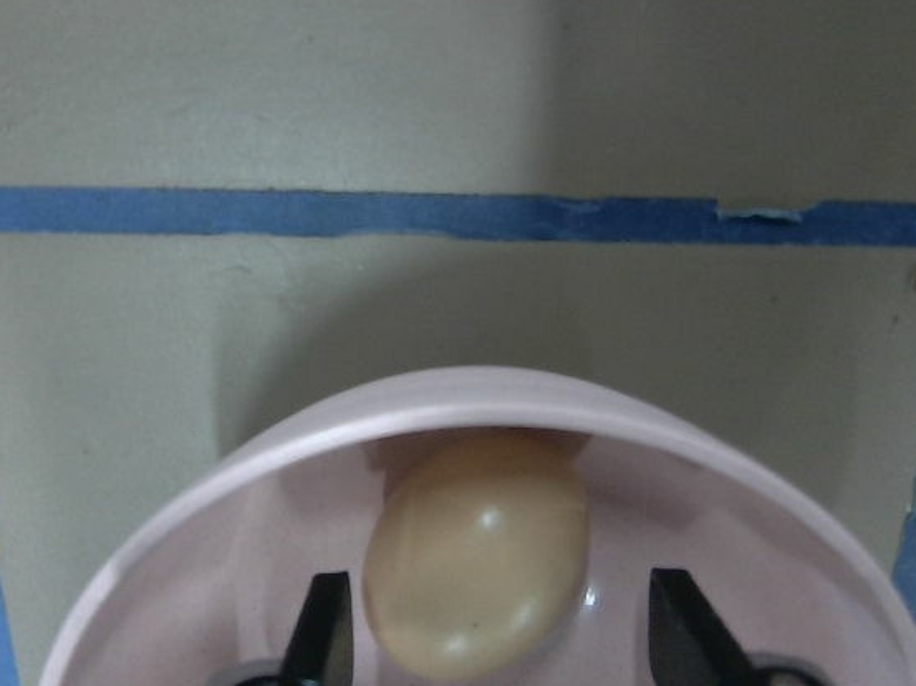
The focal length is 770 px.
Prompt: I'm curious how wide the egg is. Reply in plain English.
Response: Around 1.8 inches across.

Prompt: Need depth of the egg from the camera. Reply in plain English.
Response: The camera is 6.0 inches from the egg.

